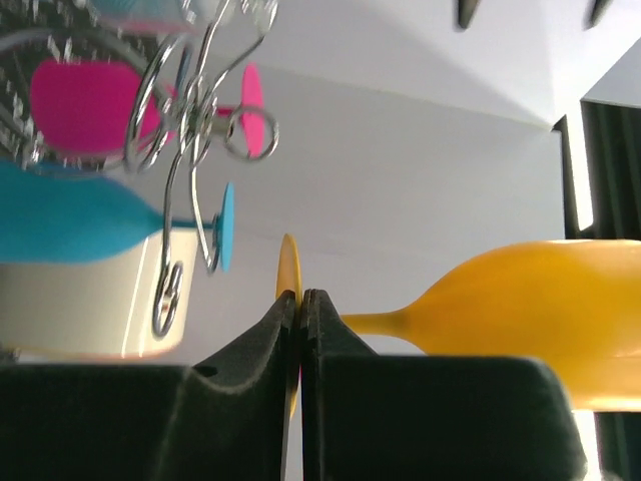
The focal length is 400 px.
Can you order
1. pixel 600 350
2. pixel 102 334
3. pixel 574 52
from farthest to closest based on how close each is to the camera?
1. pixel 574 52
2. pixel 102 334
3. pixel 600 350

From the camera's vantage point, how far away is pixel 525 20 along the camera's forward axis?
733 mm

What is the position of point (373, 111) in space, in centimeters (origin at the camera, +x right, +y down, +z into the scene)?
(12.0, -30.6, 90.9)

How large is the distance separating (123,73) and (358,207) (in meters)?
0.561

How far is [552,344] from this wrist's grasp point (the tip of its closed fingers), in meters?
0.097

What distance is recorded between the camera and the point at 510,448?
0.098ft

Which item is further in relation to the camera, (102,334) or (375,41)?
(375,41)

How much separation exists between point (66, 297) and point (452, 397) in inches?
19.55

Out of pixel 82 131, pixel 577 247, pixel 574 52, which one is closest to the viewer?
pixel 577 247

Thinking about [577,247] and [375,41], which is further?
[375,41]

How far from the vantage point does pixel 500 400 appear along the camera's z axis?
32mm

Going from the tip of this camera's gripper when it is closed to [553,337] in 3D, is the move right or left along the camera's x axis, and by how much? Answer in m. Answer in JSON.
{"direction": "right", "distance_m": 0.095}

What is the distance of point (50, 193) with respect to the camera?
0.275m

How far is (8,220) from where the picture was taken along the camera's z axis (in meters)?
0.269

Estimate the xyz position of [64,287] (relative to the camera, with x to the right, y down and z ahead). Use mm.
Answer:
(-284, 47, 431)

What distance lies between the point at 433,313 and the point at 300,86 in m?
0.843

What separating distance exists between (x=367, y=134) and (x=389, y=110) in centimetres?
9.0

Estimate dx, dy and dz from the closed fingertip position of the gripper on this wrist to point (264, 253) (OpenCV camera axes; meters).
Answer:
(-0.100, 0.000, 0.611)

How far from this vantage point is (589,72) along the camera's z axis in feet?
2.675

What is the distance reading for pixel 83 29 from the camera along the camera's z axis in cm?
60.2

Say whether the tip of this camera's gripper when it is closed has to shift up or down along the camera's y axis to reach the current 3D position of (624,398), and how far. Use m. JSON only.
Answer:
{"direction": "down", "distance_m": 0.040}

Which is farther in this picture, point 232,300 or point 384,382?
point 232,300

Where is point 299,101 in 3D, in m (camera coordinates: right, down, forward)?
(-0.048, -0.322, 0.890)

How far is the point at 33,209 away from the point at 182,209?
498 millimetres

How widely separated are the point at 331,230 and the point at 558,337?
2.159 ft

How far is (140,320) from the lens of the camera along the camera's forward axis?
468mm

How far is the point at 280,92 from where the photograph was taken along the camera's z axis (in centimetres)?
89.0
